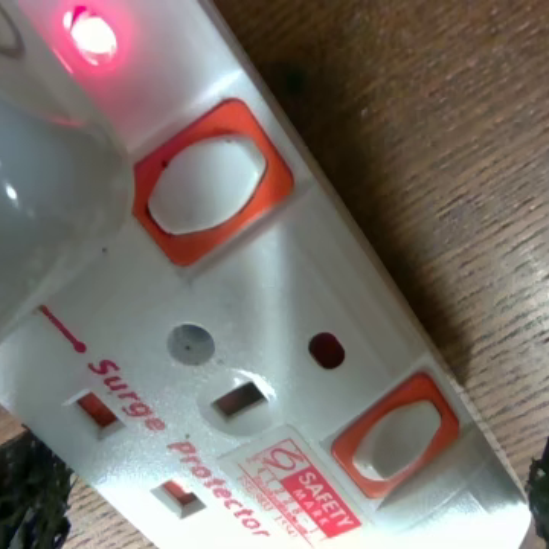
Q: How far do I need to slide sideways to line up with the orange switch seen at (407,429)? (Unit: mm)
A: 18 right
